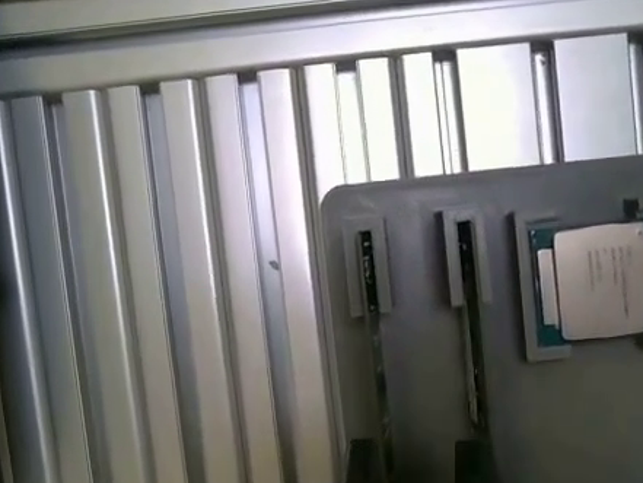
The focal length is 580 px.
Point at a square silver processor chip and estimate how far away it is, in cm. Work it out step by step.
Location: (604, 263)
Edge pixels: (602, 224), (611, 336)
Size in the image = √((611 − 602)² + (336 − 224)²) = 112 px
Actual size ≈ 4.2 cm
Distance from the camera = focal length × actual size / size in the image = 580 × 4.2 / 112 = 21.8 cm
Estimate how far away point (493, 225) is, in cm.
22.6
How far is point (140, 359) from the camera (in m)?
0.24
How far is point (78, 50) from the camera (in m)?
0.23
